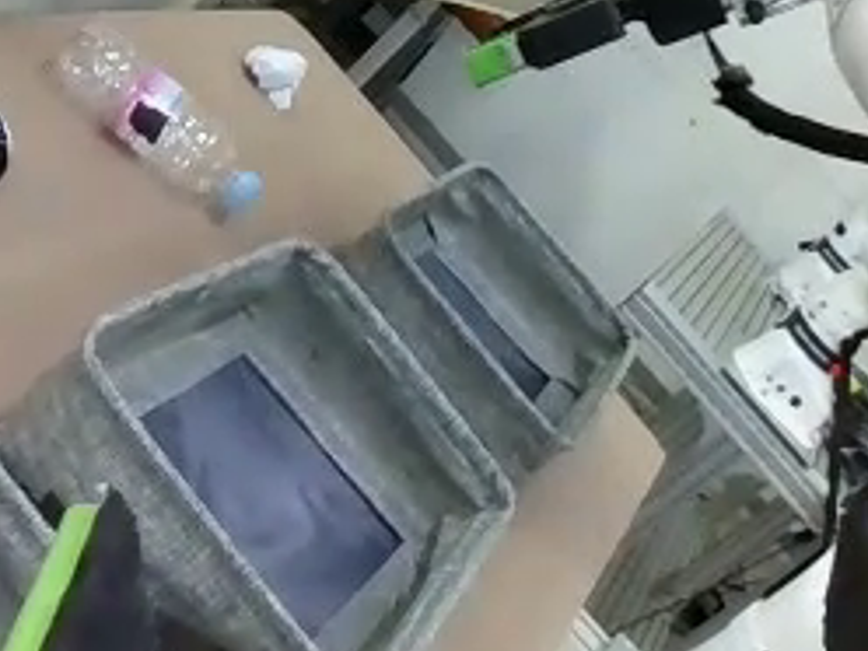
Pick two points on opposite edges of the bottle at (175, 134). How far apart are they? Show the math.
Real size: about 17.7 cm
Edges: (71, 47), (253, 200)
Size in the image = sqrt((253 - 71)^2 + (200 - 47)^2) = 238 px
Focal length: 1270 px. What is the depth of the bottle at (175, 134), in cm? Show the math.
Distance from the camera = focal length * real size / size in the image = 1270 * 17.7 / 238 = 94.4 cm
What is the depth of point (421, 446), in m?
0.80
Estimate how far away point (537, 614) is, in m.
0.85
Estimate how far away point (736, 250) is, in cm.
280.9
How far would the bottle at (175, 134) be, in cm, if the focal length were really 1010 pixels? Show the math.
Distance from the camera = focal length * real size / size in the image = 1010 * 17.7 / 238 = 75.1 cm
